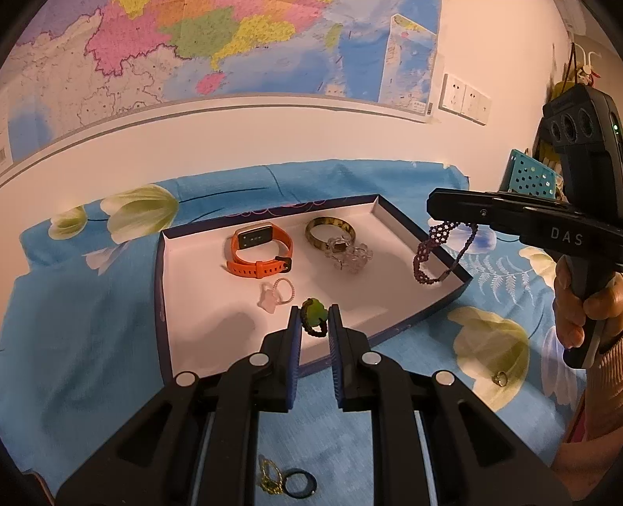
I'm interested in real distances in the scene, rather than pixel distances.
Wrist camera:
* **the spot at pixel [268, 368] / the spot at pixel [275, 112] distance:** 0.332 meters
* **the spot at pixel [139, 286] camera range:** 0.199 meters
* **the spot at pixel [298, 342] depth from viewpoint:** 0.096 meters
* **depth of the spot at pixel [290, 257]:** 0.239 meters
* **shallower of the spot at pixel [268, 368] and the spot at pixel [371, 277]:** The spot at pixel [268, 368]
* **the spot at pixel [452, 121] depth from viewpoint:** 0.444 meters
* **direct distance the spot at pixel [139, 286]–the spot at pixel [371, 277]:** 0.245 meters
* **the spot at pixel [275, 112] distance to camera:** 0.301 meters
